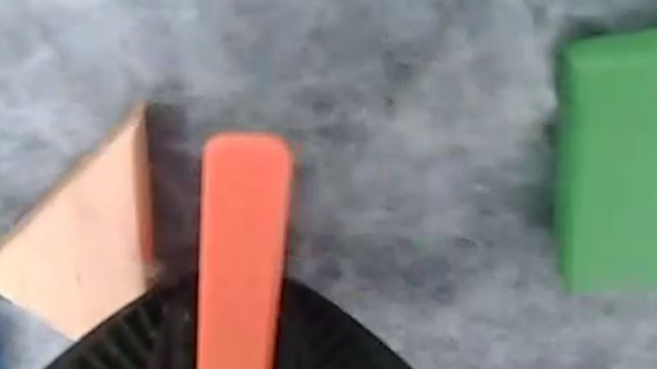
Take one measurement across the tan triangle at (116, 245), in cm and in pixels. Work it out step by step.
True span ≈ 2.0 cm
Endpoints: (57, 186), (153, 282)
Span in pixels = √((153 - 57)² + (282 - 186)²) = 136 px
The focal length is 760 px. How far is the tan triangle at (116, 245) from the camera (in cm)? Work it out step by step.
Depth = focal length × true span / span in pixels = 760 × 2.0 / 136 = 11.2 cm
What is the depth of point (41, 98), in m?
0.106
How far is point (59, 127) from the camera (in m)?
0.109
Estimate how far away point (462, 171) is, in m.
0.106
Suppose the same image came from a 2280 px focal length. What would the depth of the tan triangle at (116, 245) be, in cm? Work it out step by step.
Depth = focal length × true span / span in pixels = 2280 × 2.0 / 136 = 33.5 cm
